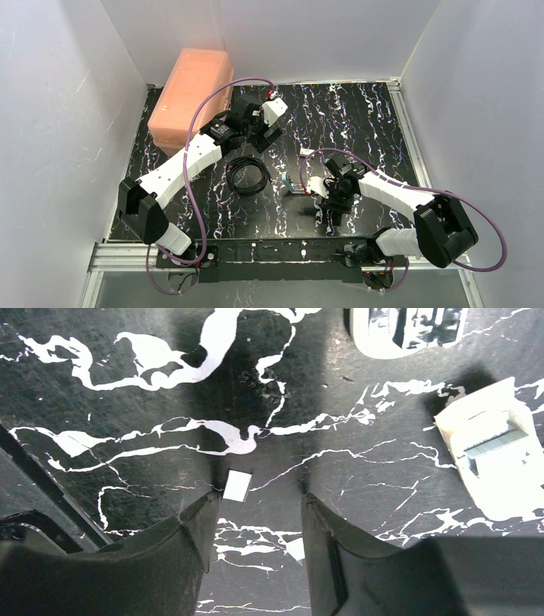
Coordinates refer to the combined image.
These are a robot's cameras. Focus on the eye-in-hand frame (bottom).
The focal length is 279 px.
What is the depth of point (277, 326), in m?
0.100
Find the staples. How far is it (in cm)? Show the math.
Location: (237, 486)
Edges: (225, 483), (248, 488)
Span in the image = √((248 - 225)² + (488 - 483)²) = 24 px
True span ≈ 1.3 cm
Distance from the camera = focal length · true span / span in the image = 279 · 1.3 / 24 = 15.1 cm
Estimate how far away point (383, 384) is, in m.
0.114
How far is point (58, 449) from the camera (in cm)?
13.2
